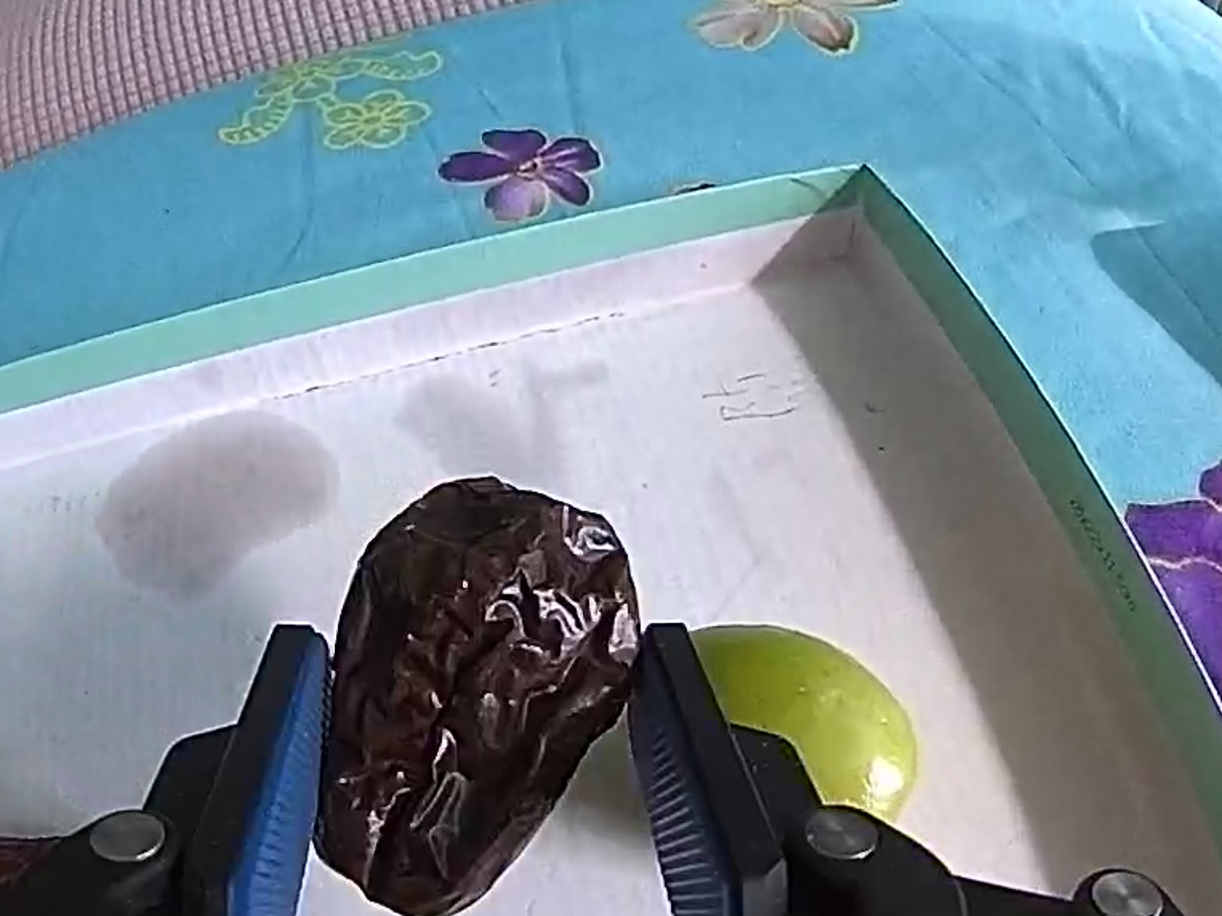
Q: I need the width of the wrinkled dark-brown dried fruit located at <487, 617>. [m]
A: 0.032 m
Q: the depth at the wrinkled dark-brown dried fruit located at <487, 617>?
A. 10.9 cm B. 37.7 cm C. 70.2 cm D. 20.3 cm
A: A
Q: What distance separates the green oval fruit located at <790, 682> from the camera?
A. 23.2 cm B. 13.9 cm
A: B
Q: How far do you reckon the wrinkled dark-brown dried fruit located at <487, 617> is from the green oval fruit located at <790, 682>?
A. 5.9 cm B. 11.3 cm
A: A
